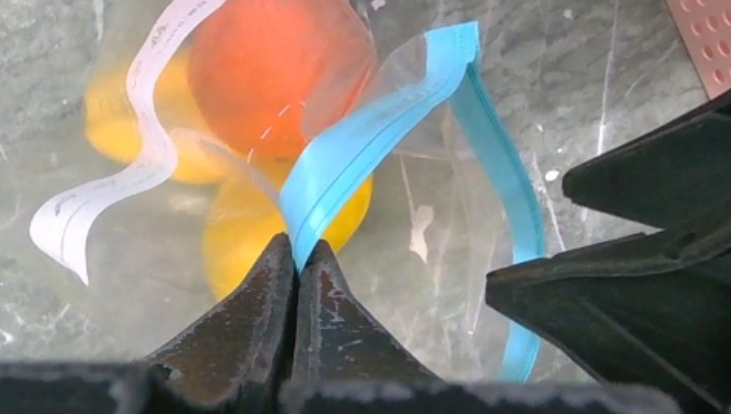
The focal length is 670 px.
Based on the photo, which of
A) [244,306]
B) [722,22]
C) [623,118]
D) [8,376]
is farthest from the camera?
[623,118]

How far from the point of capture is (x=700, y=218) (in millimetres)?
161

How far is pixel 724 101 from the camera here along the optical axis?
0.22m

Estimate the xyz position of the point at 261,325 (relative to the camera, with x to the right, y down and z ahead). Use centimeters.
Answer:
(-1.5, 1.6, 9.4)

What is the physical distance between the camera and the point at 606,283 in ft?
0.61

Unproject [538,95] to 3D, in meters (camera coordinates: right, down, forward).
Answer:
(0.101, -0.066, 0.392)

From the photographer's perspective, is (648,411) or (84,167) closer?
(648,411)

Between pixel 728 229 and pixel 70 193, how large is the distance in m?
0.33

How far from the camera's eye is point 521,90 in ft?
1.28

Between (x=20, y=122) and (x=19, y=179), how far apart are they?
3.3 centimetres

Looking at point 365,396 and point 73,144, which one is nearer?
point 365,396

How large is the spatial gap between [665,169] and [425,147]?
0.17m

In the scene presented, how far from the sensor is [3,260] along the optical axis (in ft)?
1.22

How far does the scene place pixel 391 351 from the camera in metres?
0.09

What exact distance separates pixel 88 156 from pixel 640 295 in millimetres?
303

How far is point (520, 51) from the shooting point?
38.9 cm

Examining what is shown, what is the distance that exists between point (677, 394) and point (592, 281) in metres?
0.04

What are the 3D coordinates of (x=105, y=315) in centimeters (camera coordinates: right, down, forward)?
(-14.9, 6.2, 37.7)

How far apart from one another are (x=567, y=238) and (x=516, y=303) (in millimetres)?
201

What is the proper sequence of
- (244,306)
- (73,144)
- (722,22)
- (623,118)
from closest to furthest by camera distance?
(244,306) < (722,22) < (73,144) < (623,118)

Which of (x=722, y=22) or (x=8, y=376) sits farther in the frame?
(x=722, y=22)

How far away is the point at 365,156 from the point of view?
0.430 ft

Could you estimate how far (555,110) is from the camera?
0.39 m
